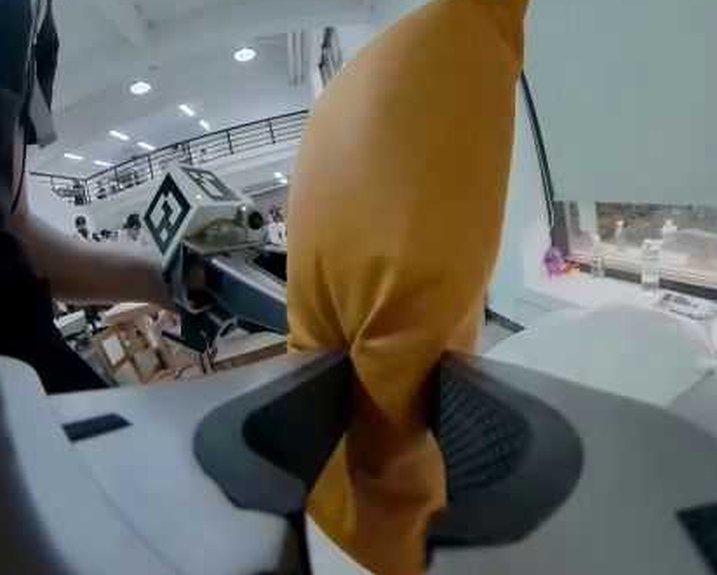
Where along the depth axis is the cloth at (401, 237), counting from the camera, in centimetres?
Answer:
Approx. 9.1 centimetres.
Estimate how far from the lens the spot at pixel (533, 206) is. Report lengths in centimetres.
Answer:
Approx. 114.2 centimetres.
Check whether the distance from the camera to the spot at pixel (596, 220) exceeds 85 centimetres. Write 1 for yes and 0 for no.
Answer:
1
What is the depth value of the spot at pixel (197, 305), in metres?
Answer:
Approx. 0.225 metres.
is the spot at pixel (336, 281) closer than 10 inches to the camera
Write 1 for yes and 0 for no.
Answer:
1
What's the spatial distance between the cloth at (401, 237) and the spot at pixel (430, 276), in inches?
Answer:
Approx. 0.7 inches.
